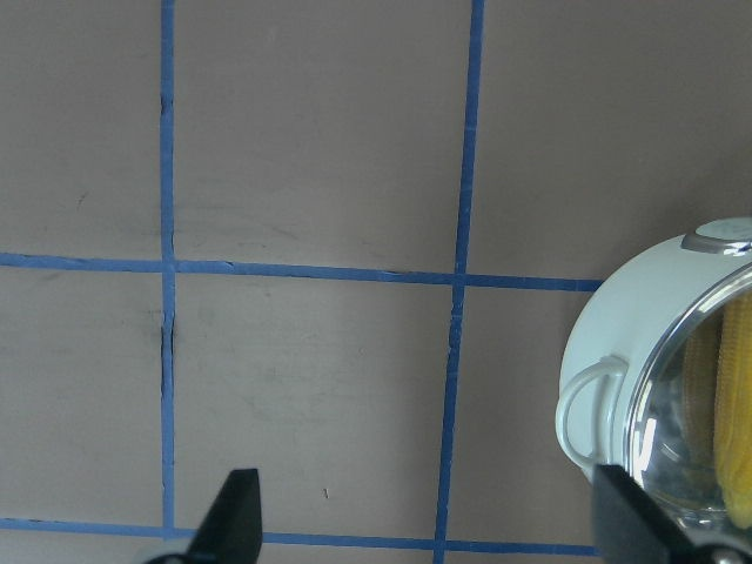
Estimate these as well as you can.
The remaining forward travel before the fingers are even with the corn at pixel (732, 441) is 0.228m.
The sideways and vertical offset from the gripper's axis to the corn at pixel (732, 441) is 0.246m right and 0.082m down.
